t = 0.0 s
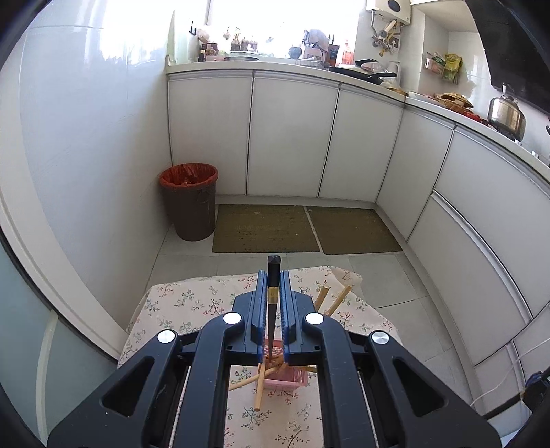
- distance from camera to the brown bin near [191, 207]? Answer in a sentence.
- The brown bin near [191, 207] lies at roughly 826 mm from the camera.
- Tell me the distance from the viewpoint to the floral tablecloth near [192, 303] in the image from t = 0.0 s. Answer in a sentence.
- The distance between the lens and the floral tablecloth near [192, 303] in the image from t = 0.0 s is 420 mm.
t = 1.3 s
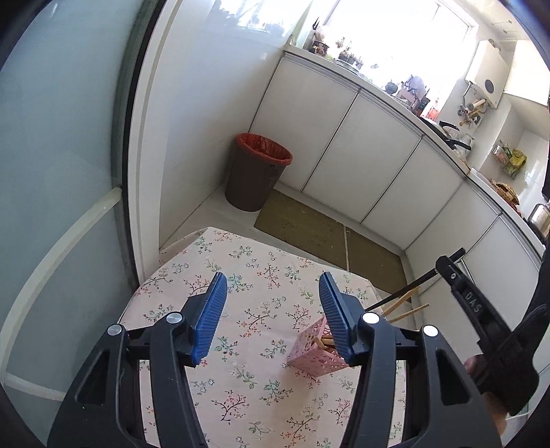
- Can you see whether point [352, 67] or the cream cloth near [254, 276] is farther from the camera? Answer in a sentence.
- Of point [352, 67] and the cream cloth near [254, 276], the camera is farther from point [352, 67].
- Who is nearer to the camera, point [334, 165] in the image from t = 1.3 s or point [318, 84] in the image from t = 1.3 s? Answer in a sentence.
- Of point [334, 165] in the image from t = 1.3 s and point [318, 84] in the image from t = 1.3 s, the camera is closer to point [318, 84] in the image from t = 1.3 s.
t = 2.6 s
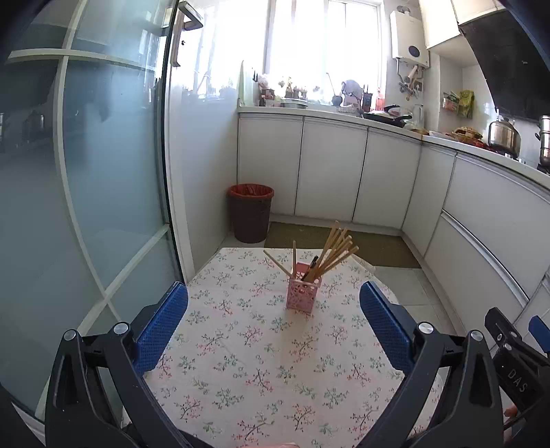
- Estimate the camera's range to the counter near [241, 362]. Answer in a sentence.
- From the lens, the counter near [241, 362] is about 364 mm away.
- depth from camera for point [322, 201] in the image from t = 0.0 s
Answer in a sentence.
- Looking through the camera, point [322, 201] in the image from t = 0.0 s is about 1242 mm away.
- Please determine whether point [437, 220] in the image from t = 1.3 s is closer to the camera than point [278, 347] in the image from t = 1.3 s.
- no
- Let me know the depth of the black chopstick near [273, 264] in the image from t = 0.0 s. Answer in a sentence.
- The estimated depth of the black chopstick near [273, 264] in the image from t = 0.0 s from the camera is 122 mm.
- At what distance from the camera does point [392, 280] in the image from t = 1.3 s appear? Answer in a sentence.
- Point [392, 280] in the image from t = 1.3 s sits 1071 mm from the camera.
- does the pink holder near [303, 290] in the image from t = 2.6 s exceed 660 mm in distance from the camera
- no
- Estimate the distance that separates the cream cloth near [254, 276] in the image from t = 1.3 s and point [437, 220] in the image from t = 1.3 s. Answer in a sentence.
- Measured point to point, the cream cloth near [254, 276] in the image from t = 1.3 s and point [437, 220] in the image from t = 1.3 s are 1191 mm apart.
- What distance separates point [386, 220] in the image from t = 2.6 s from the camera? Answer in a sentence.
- The depth at point [386, 220] in the image from t = 2.6 s is 1368 mm.
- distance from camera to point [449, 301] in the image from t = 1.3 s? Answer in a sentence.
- The camera's distance to point [449, 301] in the image from t = 1.3 s comes out to 695 mm.
